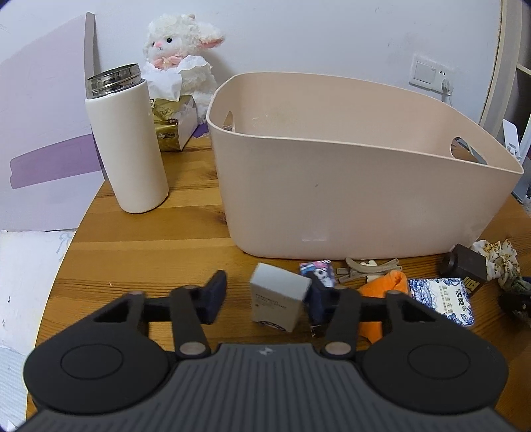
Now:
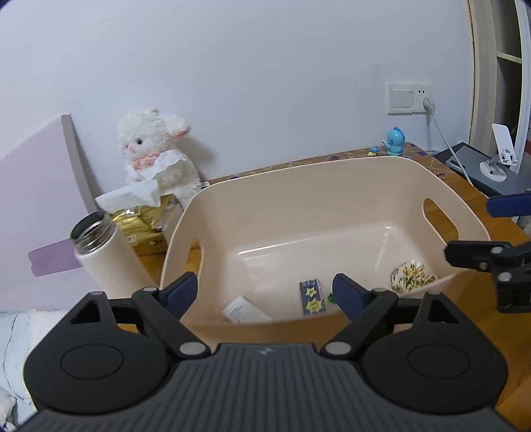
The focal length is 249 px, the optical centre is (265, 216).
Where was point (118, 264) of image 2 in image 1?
[136, 118]
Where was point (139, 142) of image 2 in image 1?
[169, 40]
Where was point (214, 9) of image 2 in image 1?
out of view
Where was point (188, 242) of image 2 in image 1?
[225, 111]
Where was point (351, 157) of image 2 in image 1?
hidden
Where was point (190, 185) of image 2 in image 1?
[208, 95]
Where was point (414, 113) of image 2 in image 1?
[432, 90]
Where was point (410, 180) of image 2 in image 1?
[442, 120]
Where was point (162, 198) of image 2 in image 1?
[180, 96]
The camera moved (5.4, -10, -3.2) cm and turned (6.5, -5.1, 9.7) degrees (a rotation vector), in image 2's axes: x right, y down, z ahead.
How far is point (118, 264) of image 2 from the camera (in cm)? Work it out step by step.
In image 1: (136, 118)
Lens distortion: too large to triangulate
Estimated depth ~ 24.1 cm
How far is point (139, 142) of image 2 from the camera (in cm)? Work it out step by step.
In image 1: (169, 40)
Lens distortion: too large to triangulate
Estimated depth ~ 41.9 cm
